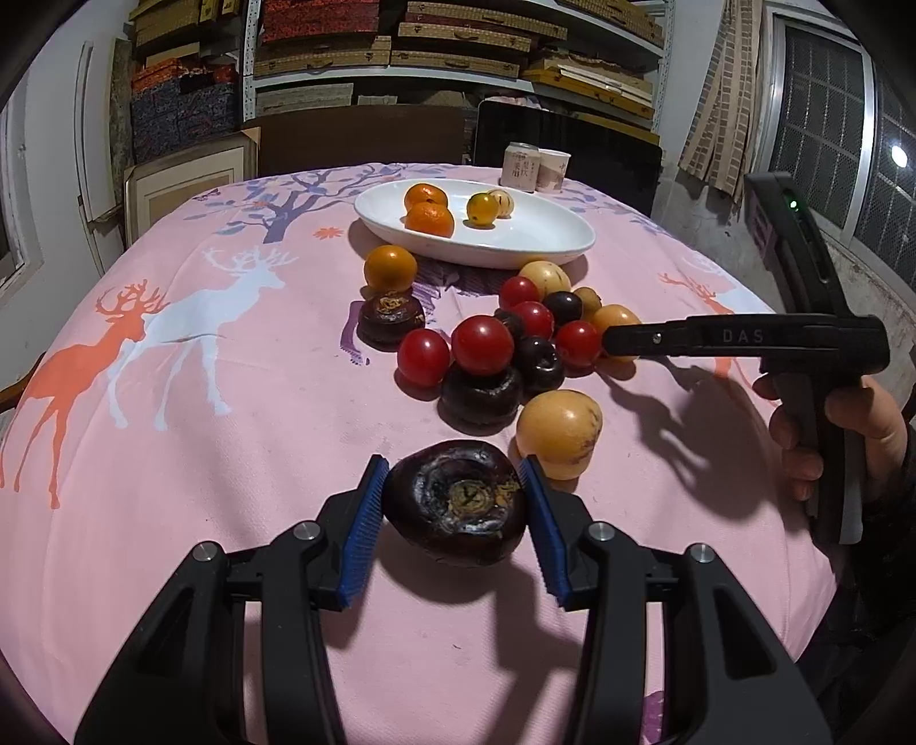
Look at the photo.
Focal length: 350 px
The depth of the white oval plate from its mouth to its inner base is 1.2 inches.
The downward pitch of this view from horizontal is 42°.
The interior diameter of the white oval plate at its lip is 9.7 inches.
